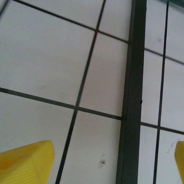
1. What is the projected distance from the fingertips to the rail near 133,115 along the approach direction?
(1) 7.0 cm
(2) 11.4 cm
1
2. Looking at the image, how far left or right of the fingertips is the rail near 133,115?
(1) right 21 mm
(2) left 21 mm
1
